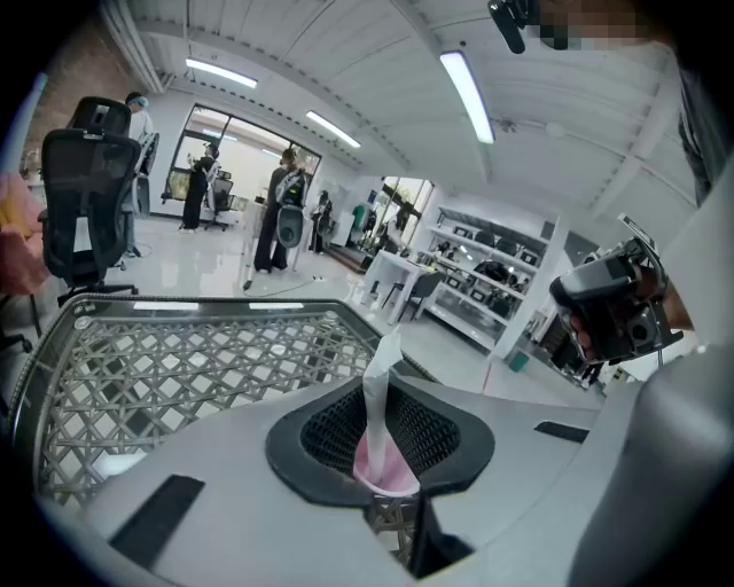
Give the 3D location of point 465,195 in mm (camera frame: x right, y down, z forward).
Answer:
(3554, -3722, 5629)

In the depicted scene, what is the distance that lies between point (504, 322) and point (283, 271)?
10.415 feet

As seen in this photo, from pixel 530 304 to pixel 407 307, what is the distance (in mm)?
1957

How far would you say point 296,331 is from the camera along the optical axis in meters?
0.312

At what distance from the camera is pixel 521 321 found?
214.5 centimetres

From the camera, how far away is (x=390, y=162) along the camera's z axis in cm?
358.1

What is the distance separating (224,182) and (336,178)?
2877mm

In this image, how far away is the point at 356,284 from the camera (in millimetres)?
2913

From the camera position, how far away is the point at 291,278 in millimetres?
2132

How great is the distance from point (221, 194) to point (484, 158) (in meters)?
4.914

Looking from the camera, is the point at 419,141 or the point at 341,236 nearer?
the point at 419,141

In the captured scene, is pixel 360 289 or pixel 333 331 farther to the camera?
pixel 360 289

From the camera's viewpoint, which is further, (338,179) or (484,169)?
(338,179)

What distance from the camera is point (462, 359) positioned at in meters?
2.008

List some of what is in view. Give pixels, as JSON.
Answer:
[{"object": "white straw", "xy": [376, 389]}]

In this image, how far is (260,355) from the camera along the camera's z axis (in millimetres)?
225

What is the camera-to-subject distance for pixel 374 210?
5207mm

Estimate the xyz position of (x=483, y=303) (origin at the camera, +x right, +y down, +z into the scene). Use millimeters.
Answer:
(1748, 157, 2441)
